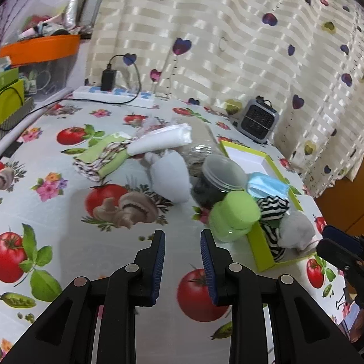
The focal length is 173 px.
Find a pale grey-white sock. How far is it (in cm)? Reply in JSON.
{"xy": [170, 177], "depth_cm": 23.2}
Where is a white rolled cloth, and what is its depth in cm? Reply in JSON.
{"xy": [162, 140], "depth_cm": 23.4}
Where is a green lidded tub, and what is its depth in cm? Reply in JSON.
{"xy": [233, 217], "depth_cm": 19.2}
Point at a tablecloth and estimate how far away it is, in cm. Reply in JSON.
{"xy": [41, 229], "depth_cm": 15.7}
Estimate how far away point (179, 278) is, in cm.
17.8
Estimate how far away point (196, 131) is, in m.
0.29
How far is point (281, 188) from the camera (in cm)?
29.4
